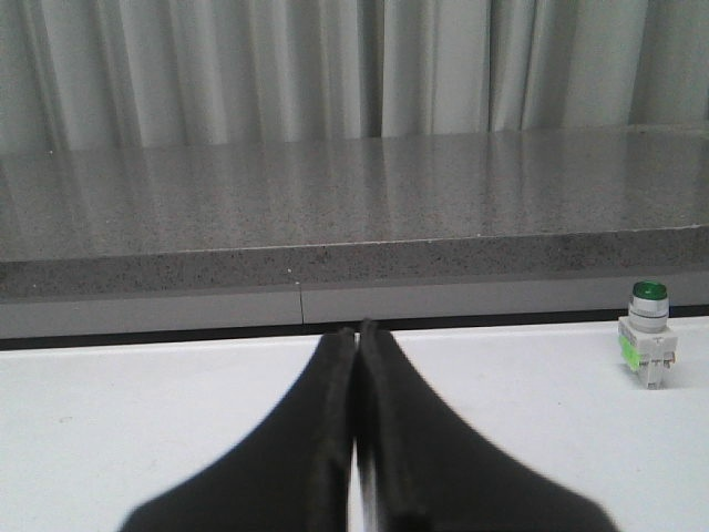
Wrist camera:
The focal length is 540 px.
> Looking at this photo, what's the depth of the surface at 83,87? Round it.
110 cm
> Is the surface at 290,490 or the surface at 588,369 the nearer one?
the surface at 290,490
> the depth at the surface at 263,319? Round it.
56 cm
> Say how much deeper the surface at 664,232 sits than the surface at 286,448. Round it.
43 cm
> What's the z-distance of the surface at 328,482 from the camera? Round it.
7 cm
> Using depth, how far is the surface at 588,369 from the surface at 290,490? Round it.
46 cm
